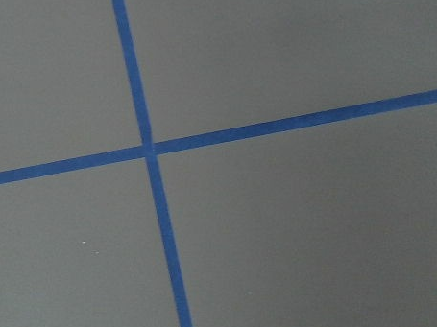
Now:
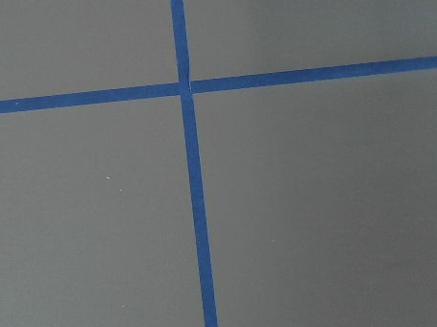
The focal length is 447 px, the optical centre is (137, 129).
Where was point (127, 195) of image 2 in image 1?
[102, 257]
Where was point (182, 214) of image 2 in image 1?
[156, 272]
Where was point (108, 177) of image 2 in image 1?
[82, 242]
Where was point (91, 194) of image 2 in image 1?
[68, 259]
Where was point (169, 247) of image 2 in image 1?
[147, 305]
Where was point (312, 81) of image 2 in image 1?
[272, 132]
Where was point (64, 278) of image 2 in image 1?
out of view
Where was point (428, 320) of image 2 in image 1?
out of view
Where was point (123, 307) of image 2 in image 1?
out of view
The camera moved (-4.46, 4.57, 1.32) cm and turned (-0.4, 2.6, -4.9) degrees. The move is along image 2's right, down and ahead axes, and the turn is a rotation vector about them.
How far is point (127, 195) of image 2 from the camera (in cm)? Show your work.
Same point in image 1: (102, 257)
Lens distortion: small
With the camera's turn undone = (102, 257) rotated by (0.4, -2.6, 4.9) degrees = (71, 250)
Disparity in x = 71 - 127 = -56 px
Pixels from centre = 71 - 137 = -66 px
Depth = (focal length × move right - pixels from centre × move ahead) / disparity = (447 × (-4.46) - (-66) × 1.32) / (-56) = (-1993.62 - (-87.12)) / (-56) = -1906.5 / (-56) = 34.0 cm
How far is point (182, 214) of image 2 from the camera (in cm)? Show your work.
Same point in image 1: (156, 272)
Lens distortion: small
With the camera's turn undone = (156, 272) rotated by (0.4, -2.6, 4.9) degrees = (124, 269)
Disparity in x = 124 - 182 = -58 px
Pixels from centre = 124 - 137 = -13 px
Depth = (focal length × move right - pixels from centre × move ahead) / disparity = (447 × (-4.46) - (-13) × 1.32) / (-58) = (-1993.62 - (-17.16)) / (-58) = -1976.46 / (-58) = 34.1 cm
